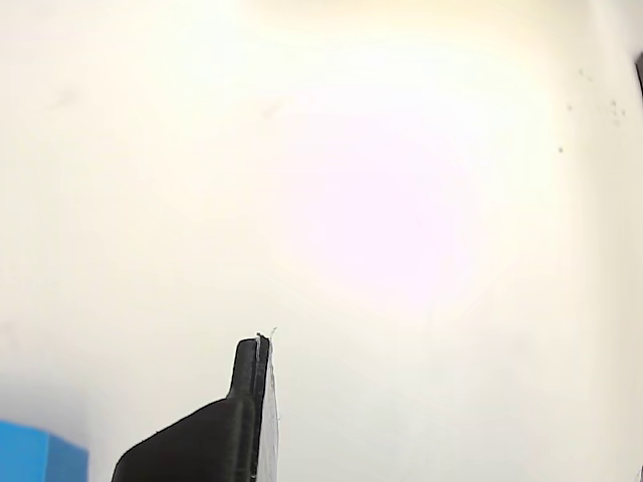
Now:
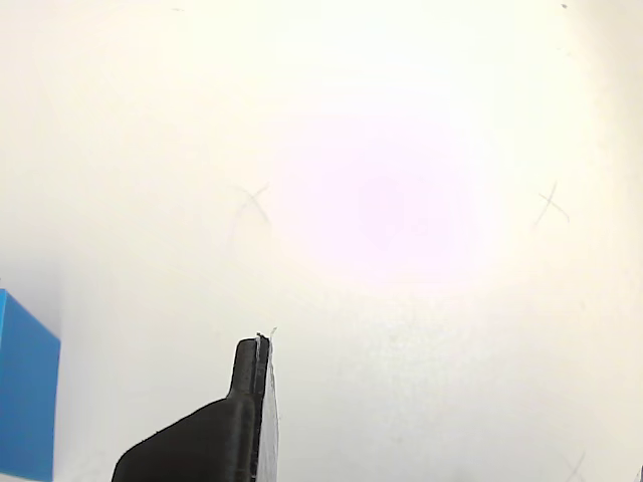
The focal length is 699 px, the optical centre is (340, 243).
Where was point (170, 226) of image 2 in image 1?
[188, 366]
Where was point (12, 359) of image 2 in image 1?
out of view
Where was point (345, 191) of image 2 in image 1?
[346, 341]
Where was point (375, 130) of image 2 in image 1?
[377, 281]
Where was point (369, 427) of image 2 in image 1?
out of view
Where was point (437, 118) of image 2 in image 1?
[435, 270]
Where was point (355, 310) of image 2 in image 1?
[349, 450]
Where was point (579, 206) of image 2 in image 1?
[559, 354]
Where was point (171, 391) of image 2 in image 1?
out of view
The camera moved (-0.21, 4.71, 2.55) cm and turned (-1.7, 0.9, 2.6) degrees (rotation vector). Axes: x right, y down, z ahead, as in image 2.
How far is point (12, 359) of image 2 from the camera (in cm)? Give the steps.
Match in image 1: out of view, so can't triangulate
Estimated depth ≈ 16.9 cm
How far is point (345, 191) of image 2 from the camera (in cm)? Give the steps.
Match in image 1: (346, 341)
Lens distortion: small
With the camera's turn undone = (346, 341) rotated by (1.7, -0.9, -2.6) degrees = (339, 320)
Shift in y = 320 - 191 = 129 px
Pixels from centre = 320 - 243 = 77 px
Depth = (focal length * move down - pixels from centre * move ahead) / shift = (699 * 4.71 - 77 * 2.55) / 129 = (3292.29 - 196.35) / 129 = 3095.94 / 129 = 24.0 cm
